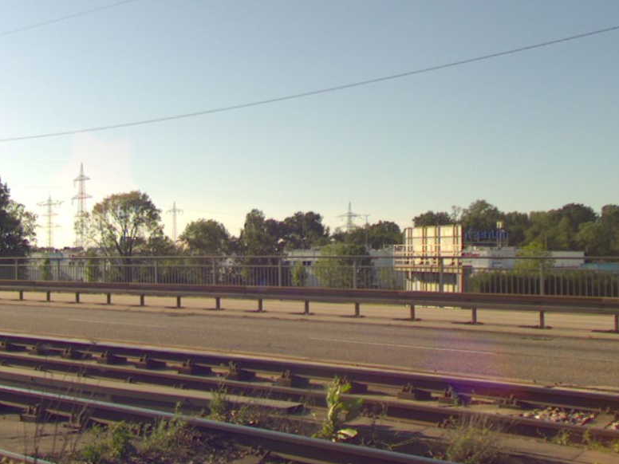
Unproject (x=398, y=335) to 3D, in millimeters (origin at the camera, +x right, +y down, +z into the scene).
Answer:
(1603, 1876, 15338)

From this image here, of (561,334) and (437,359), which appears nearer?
(437,359)

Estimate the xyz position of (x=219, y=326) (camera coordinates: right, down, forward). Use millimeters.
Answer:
(-1891, 1929, 16612)

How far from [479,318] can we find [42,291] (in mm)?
13058

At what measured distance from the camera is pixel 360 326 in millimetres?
17453

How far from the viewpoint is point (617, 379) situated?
988 cm

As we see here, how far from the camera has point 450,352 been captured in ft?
40.1

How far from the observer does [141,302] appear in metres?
24.7

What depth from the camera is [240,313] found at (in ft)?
65.8

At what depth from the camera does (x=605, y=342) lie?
14.9 metres

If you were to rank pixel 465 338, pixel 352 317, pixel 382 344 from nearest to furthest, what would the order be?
1. pixel 382 344
2. pixel 465 338
3. pixel 352 317

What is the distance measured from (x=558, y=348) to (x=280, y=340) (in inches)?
174

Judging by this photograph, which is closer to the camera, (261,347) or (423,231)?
(261,347)

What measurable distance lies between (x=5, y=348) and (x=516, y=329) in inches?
386

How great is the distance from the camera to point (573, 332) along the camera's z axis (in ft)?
51.6

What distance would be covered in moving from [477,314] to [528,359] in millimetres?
8075

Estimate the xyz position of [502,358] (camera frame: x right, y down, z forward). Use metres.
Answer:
(2.66, 1.74, 11.86)

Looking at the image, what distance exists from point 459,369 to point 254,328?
635cm

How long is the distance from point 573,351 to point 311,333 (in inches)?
181

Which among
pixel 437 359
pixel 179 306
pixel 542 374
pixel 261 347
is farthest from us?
pixel 179 306

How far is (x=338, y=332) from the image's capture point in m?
15.5

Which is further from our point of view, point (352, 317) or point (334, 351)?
point (352, 317)

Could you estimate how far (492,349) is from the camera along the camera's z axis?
42.7 feet
